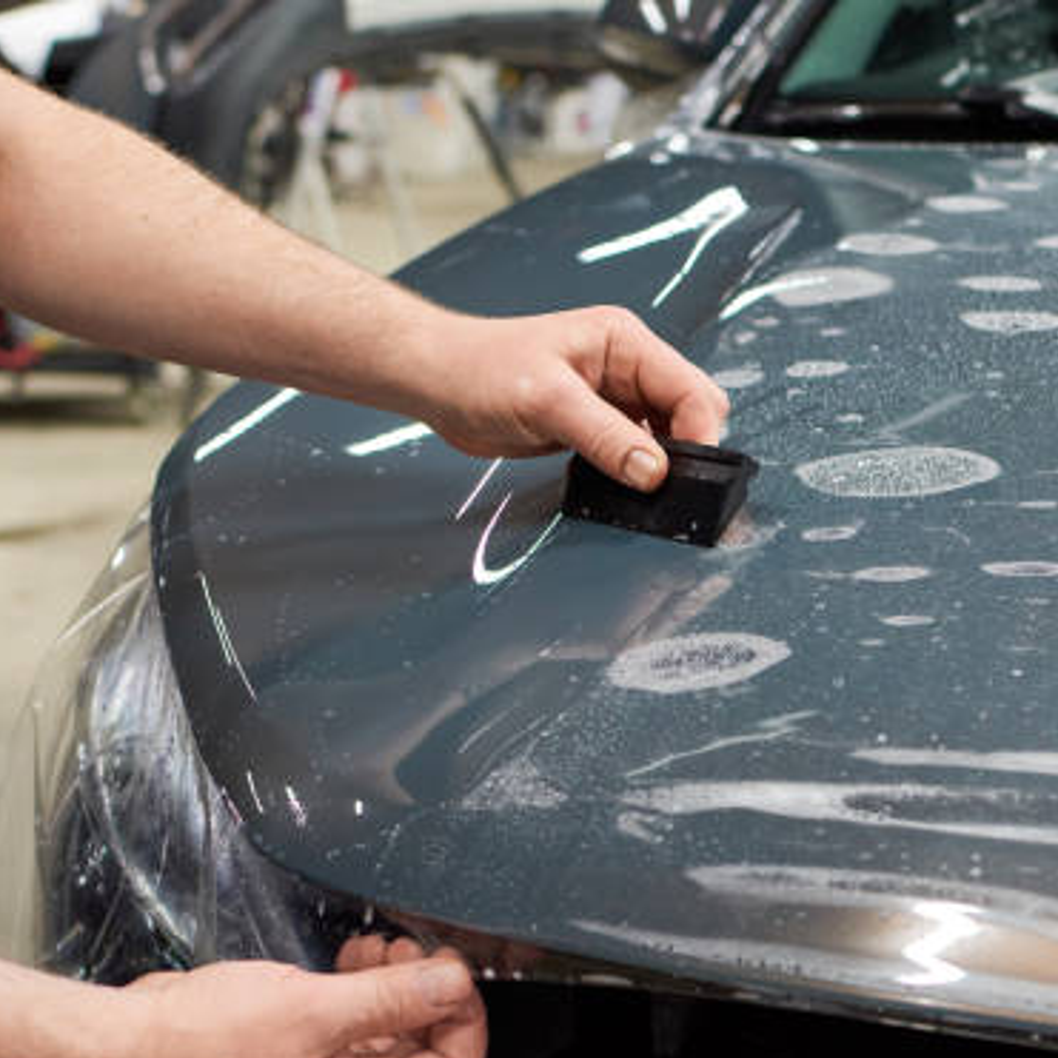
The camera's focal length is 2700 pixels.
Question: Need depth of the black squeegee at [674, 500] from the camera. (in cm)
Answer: 125.3 centimetres.

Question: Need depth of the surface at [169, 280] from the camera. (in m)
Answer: 1.461 metres.

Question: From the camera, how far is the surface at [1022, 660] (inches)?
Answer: 43.2 inches.

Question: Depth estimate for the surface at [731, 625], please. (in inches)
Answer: 45.6 inches.

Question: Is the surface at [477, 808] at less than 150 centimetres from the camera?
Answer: Yes.

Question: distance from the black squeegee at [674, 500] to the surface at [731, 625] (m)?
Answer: 0.114 metres.

